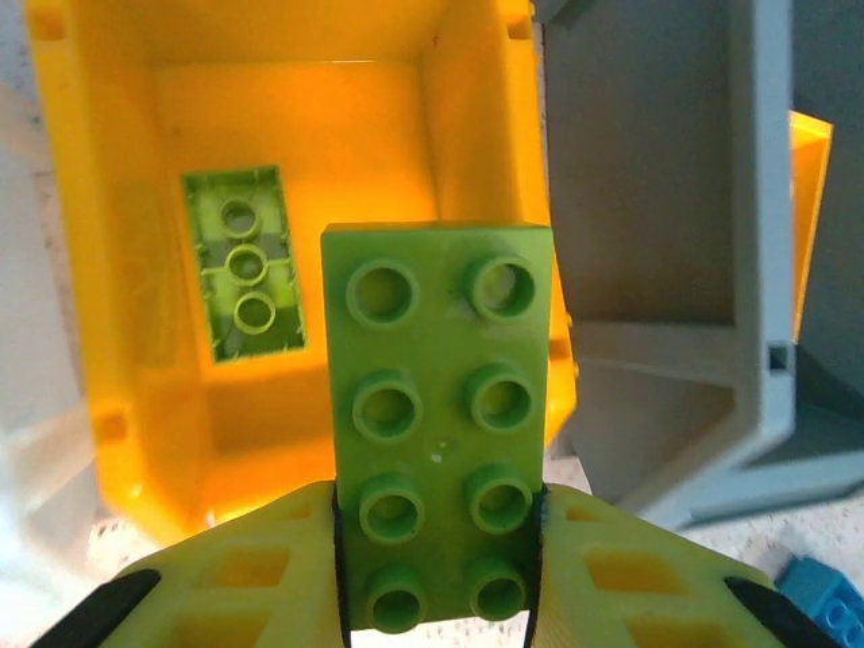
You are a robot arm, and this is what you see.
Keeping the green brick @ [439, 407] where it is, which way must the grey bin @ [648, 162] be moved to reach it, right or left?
Left.
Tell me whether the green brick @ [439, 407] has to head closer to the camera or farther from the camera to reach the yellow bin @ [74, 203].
Farther.
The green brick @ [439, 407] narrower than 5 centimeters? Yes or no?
Yes.
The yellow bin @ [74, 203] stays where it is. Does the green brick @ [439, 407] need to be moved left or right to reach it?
Left.
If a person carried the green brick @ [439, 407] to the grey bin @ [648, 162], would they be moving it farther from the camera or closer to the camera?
Farther.
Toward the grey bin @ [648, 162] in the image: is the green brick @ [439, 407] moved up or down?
Up.
